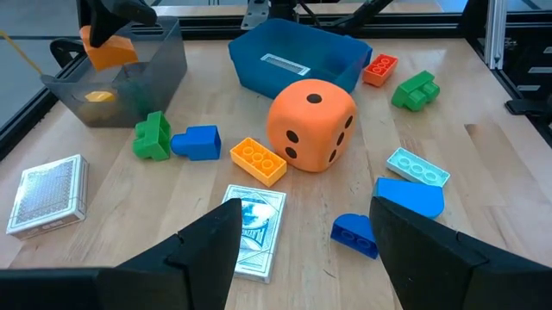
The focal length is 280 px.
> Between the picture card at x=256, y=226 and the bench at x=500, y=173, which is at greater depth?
The bench.
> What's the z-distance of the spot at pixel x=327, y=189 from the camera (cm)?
Around 32.4 centimeters.
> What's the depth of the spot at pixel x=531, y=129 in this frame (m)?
Around 0.372 meters.
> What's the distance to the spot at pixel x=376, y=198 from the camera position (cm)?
Around 10.3 centimeters.
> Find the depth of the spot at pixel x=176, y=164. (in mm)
Around 359 millimeters.
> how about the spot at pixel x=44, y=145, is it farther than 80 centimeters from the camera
No.
